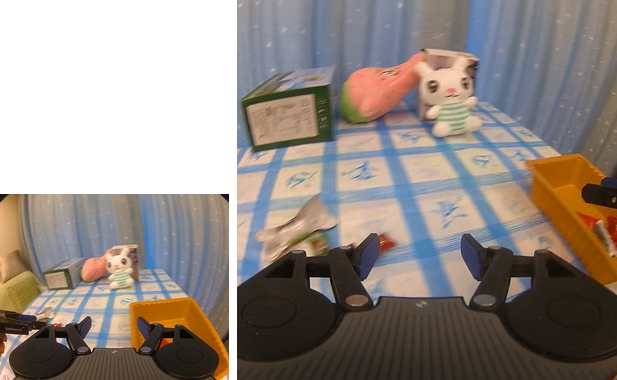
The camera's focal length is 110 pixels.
Operator: From the camera, how far is pixel (66, 216) in millimetres? Number only.
Robot: 675
Operator: Tell me which of pixel (155, 257) and the silver wrapper @ (45, 313) sits nearer to the lens.
Robot: silver wrapper @ (45, 313)
Operator: Pixel (87, 309) — depth in millimetres? Number only.
Robot: 407
Operator: what depth is pixel (94, 206) at
Report lengths in millimetres. Number only.
Robot: 606
Operator: What distance separates the silver wrapper @ (45, 313) from pixel (84, 208) in millimetres? Number only.
Robot: 774
